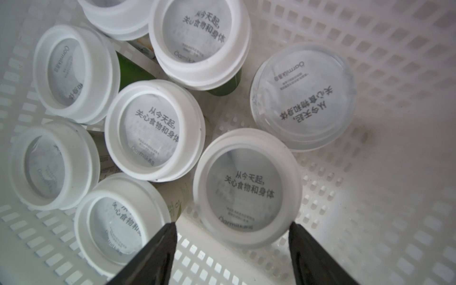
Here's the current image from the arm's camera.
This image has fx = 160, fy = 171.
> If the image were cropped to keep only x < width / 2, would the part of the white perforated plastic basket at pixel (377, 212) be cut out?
yes
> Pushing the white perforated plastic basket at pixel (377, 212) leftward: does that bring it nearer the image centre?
yes
